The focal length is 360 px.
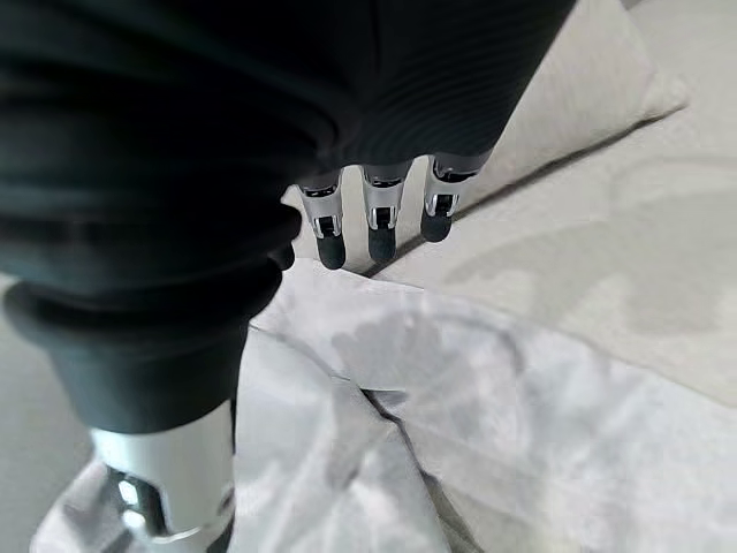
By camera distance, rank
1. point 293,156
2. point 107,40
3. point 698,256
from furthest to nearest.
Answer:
point 698,256 > point 293,156 > point 107,40

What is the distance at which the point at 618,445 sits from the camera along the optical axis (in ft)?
0.563

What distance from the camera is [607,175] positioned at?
0.793ft

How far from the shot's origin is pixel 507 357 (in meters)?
0.204

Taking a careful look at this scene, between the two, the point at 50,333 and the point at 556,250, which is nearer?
the point at 50,333

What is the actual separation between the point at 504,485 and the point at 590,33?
26.4 centimetres

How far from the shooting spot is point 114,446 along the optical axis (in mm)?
61

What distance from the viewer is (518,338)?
205 mm

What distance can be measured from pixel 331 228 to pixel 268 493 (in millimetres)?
160

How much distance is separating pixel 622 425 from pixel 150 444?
20.0cm

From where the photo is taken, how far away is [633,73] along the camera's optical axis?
0.237 meters

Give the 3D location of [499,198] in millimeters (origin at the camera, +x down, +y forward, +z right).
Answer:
(-69, 265, 108)

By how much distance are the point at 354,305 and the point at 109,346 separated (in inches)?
7.74

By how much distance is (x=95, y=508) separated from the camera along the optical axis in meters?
0.245

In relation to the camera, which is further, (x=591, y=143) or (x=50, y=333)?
(x=591, y=143)

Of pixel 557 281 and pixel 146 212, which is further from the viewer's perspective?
pixel 557 281

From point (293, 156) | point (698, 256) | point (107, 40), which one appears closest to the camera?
point (107, 40)

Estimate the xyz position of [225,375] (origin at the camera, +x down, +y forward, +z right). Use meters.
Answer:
(0.014, 0.064, -0.022)

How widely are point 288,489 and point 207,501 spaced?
0.159m

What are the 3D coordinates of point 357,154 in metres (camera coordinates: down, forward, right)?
(-0.033, 0.087, 0.002)

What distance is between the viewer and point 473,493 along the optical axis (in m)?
0.191

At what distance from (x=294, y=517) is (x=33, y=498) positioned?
0.224 metres

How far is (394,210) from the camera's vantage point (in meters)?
0.168
